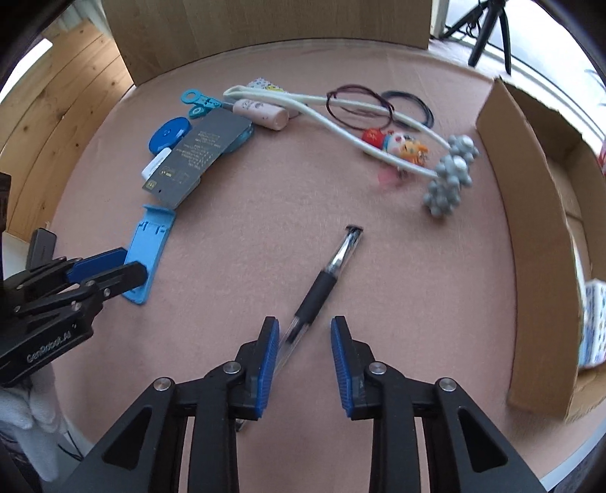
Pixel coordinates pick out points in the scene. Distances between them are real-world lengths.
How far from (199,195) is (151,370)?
0.494 ft

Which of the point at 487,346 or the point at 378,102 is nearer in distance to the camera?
the point at 487,346

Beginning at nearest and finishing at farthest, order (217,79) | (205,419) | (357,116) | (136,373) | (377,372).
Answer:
1. (205,419)
2. (377,372)
3. (136,373)
4. (357,116)
5. (217,79)

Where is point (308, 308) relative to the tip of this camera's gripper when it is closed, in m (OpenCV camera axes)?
(0.001, -0.010, 0.007)

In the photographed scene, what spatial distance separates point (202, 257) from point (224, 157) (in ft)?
0.303

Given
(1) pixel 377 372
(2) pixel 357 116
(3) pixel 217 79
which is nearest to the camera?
(1) pixel 377 372

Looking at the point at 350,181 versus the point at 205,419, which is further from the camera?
the point at 350,181

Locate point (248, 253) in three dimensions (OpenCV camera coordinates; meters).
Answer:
(-0.038, -0.007, 0.158)

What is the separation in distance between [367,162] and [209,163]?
0.123 m

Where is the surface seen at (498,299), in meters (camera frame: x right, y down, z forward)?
(0.143, 0.027, 0.127)

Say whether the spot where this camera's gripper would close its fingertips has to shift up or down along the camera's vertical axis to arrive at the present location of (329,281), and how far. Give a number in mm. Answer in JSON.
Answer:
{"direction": "up", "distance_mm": 25}

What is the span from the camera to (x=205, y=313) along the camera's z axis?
0.150 m

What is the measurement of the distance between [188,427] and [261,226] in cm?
15.7

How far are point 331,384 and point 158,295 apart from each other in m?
0.144

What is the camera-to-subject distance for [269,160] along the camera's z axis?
17.6cm

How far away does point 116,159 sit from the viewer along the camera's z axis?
0.714 ft

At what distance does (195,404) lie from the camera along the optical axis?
61mm

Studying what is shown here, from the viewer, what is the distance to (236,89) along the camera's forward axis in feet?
0.629

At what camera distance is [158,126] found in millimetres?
218

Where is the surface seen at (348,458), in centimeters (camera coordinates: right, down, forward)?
(3.0, 13.0, 11.3)

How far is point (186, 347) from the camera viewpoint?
145 millimetres

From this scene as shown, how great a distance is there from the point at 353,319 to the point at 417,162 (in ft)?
0.414

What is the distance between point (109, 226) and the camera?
18.6 centimetres

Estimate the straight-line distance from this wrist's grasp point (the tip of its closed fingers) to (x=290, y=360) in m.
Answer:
0.027

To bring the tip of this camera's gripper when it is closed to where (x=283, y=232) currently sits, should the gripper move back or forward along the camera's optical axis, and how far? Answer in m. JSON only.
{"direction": "forward", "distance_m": 0.029}

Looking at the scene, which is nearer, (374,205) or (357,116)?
(374,205)

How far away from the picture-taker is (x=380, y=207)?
6.10 inches
